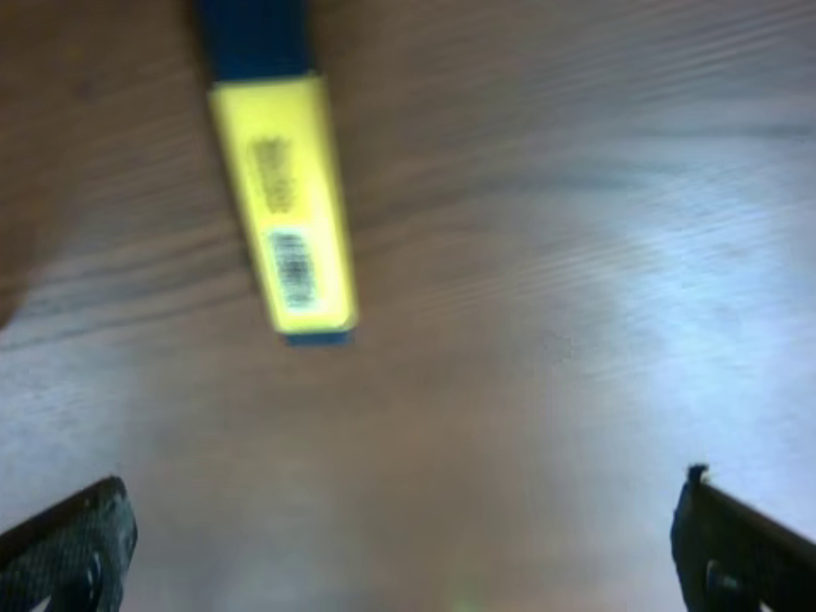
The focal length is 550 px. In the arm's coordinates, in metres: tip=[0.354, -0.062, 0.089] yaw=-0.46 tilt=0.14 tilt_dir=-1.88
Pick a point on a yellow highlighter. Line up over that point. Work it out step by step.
Yellow highlighter: pixel (267, 94)
Spot straight below the gripper: (400, 249)
Gap right in the picture ≈ -0.032 m
Gap up in the picture ≈ 0.052 m
Picture right, in the arm's axes = (cos(yaw), sin(yaw)) = (cos(-0.46), sin(-0.46)) = (0.896, -0.444)
Picture up, in the arm's axes = (-sin(yaw), cos(yaw)) = (0.444, 0.896)
Move = gap right * picture right + gap up * picture up = -0.032 * (0.896, -0.444) + 0.052 * (0.444, 0.896) = (-0.006, 0.061) m
Goal = tip + move = (0.354, -0.062) + (-0.006, 0.061) = (0.348, -0.001) m
Distance to move = sqrt((-0.006)^2 + 0.061^2) = 0.061 m
Lined up before moving (within 0.02 m)? 0.061 >= 0.02, so no
